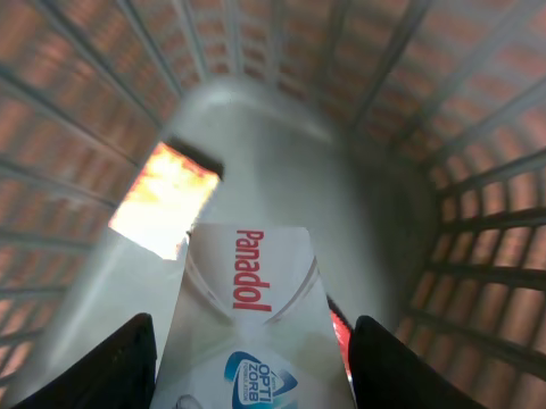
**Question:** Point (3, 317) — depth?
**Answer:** 21.7cm.

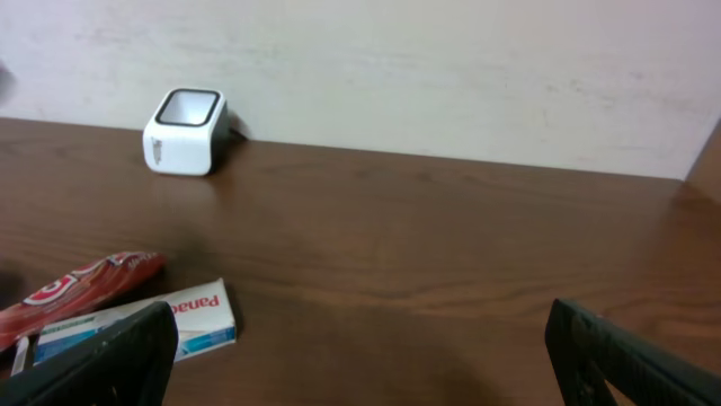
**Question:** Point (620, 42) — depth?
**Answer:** 51.1cm.

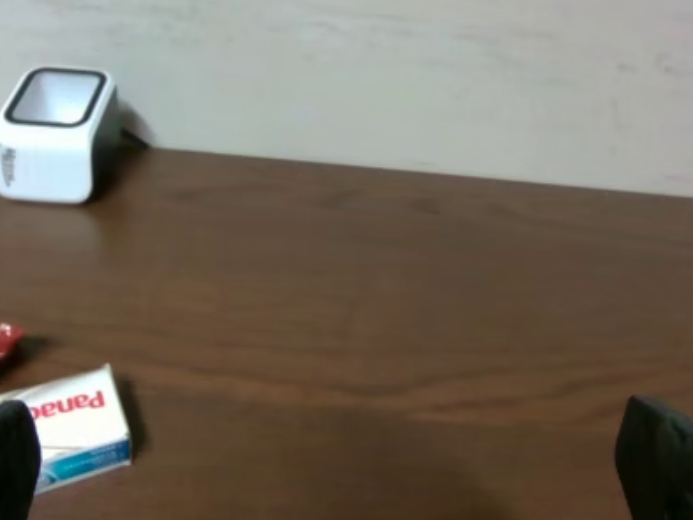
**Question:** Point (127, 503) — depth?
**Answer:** 25.5cm.

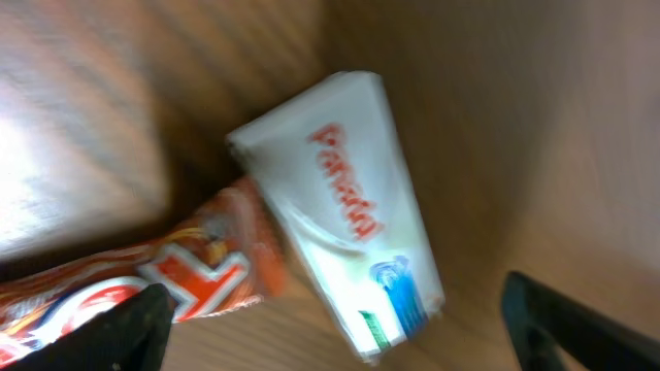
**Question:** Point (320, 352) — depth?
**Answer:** 18.7cm.

